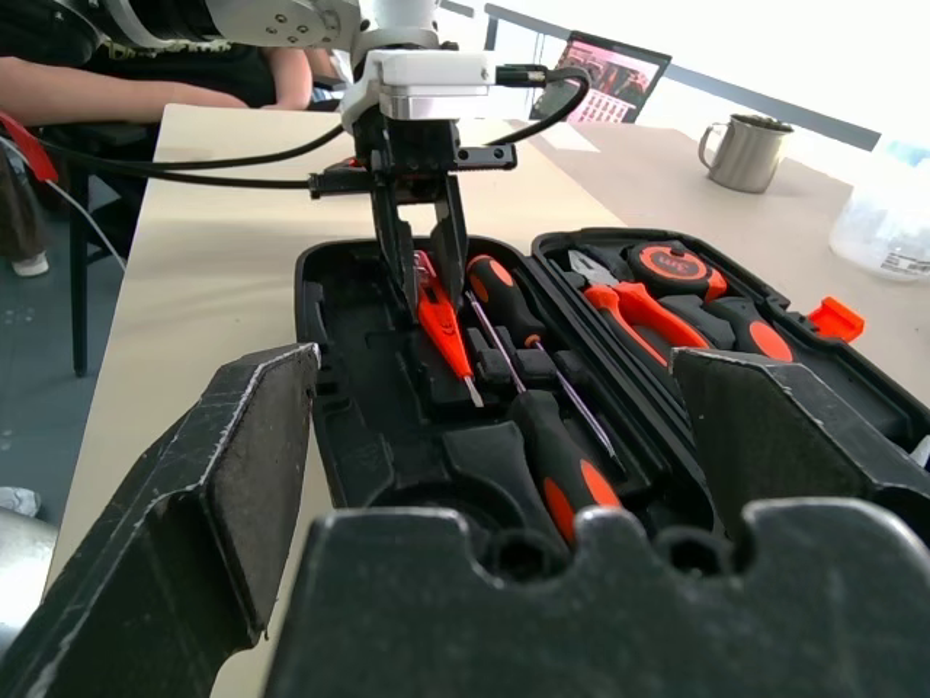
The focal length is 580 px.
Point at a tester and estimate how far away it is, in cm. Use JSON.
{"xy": [443, 327], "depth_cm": 29.3}
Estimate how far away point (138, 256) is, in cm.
36.0
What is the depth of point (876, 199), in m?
0.49
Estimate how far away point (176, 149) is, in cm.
51.2
